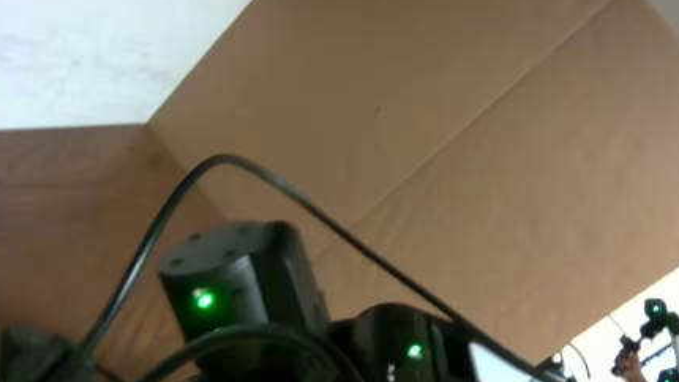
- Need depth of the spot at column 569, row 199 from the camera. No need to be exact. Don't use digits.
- Eighty-three centimetres
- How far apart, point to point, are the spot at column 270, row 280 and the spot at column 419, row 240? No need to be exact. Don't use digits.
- Sixty-eight centimetres
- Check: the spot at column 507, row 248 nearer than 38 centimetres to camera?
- Nope
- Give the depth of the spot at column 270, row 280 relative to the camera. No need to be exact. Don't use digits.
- Twenty-four centimetres
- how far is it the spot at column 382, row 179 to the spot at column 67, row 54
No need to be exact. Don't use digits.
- Fifty centimetres
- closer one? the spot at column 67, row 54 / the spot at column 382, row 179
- The spot at column 67, row 54
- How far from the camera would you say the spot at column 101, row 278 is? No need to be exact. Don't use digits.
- Sixty-six centimetres
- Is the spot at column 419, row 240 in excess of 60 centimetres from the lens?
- Yep
